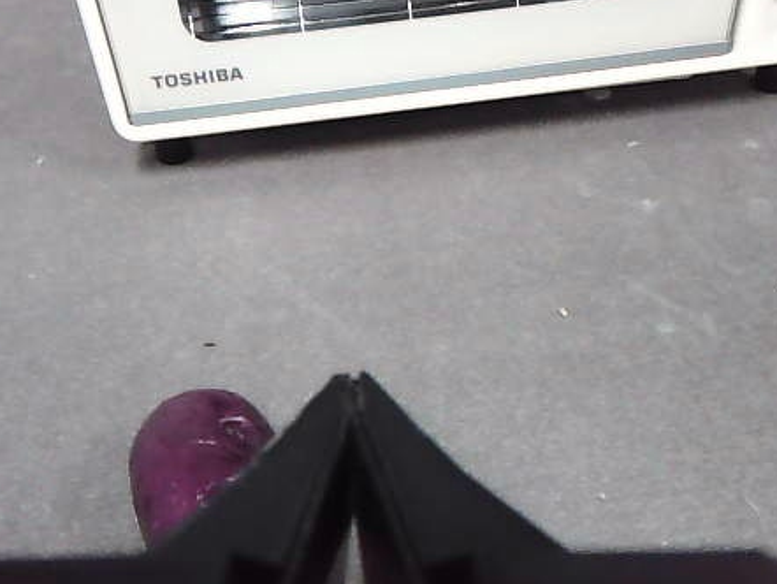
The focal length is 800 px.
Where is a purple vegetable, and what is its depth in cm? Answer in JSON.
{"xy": [194, 454], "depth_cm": 21.0}
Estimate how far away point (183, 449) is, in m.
0.213
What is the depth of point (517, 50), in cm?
37.7
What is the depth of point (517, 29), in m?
0.371
